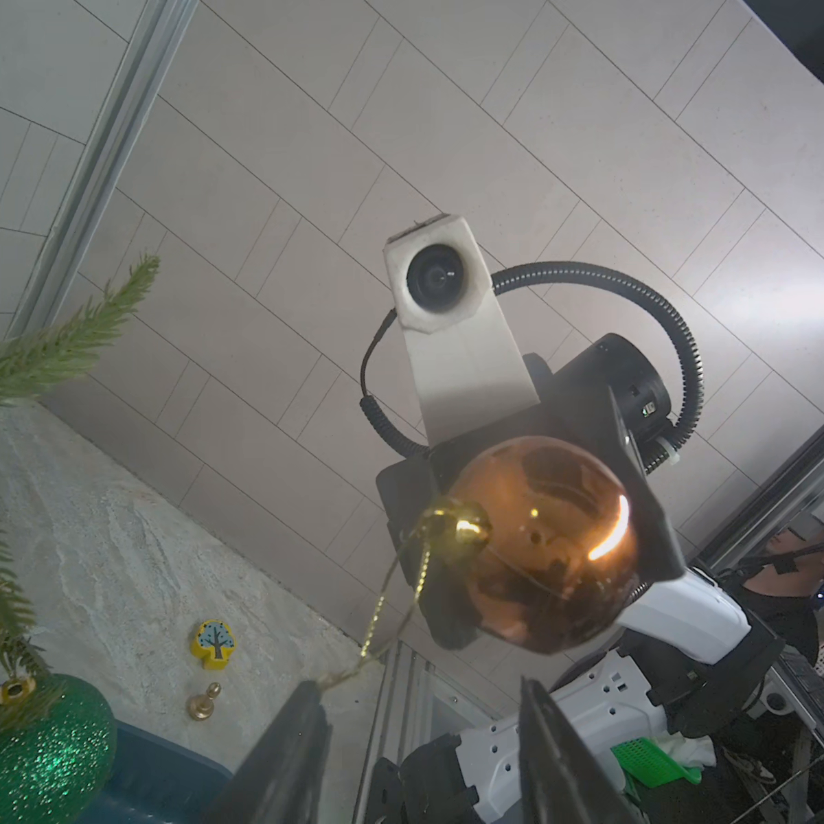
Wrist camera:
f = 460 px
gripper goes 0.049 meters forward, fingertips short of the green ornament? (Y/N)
N
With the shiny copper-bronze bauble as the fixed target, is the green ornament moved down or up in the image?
Up
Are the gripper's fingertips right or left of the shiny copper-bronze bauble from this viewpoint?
Left
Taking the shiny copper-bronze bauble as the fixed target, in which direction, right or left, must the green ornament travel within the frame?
Right
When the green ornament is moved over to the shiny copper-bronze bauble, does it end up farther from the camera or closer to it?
Closer
